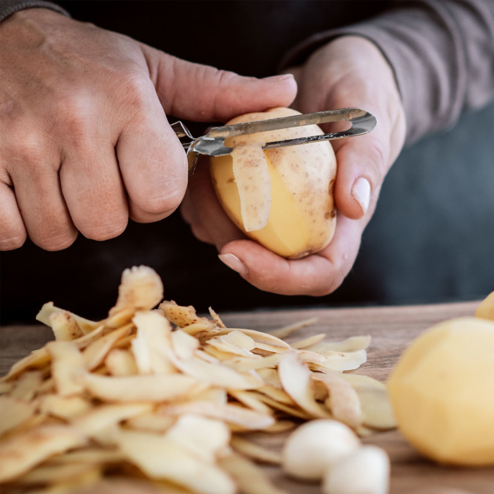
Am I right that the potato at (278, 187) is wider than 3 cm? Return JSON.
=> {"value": true}
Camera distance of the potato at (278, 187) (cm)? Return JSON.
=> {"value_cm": 36}
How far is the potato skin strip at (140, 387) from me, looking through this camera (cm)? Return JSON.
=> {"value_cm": 26}
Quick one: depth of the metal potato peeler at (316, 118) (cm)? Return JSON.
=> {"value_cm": 35}
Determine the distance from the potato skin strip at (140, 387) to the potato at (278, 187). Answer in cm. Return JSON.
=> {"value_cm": 13}
